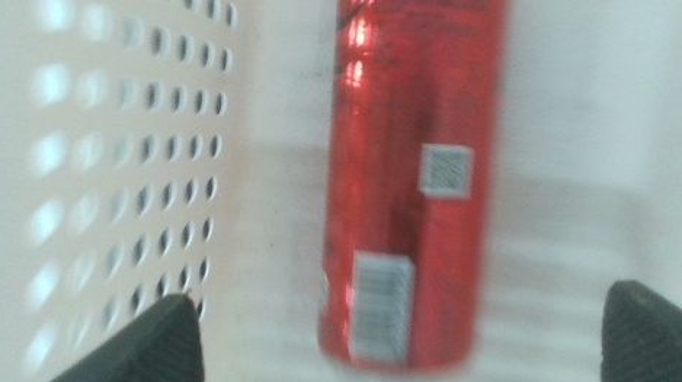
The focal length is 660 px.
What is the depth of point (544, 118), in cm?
23.9
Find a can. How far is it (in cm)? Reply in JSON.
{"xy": [415, 125], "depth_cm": 19.8}
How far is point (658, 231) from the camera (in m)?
0.25
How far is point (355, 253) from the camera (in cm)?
20.6
